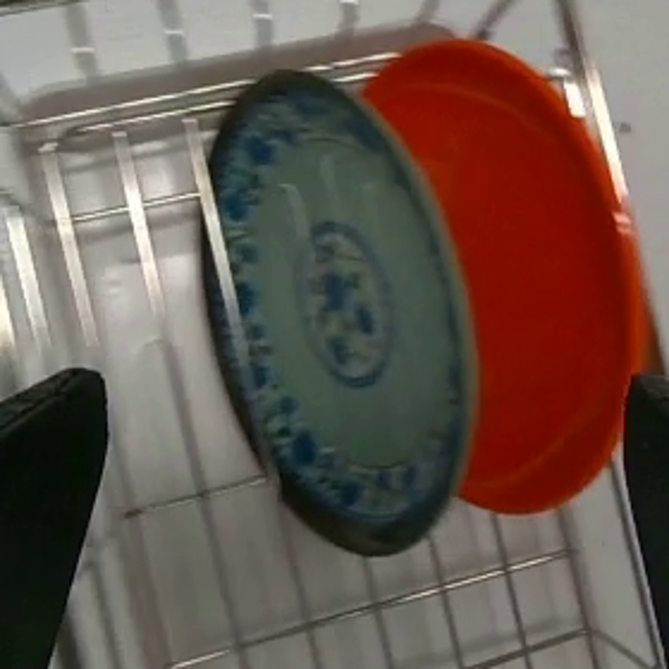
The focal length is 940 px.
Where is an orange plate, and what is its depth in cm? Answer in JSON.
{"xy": [536, 213], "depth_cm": 26.7}
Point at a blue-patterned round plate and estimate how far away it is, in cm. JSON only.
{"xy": [354, 385], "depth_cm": 30.5}
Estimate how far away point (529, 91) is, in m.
0.25
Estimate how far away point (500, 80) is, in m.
0.26
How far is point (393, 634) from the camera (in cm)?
37.9
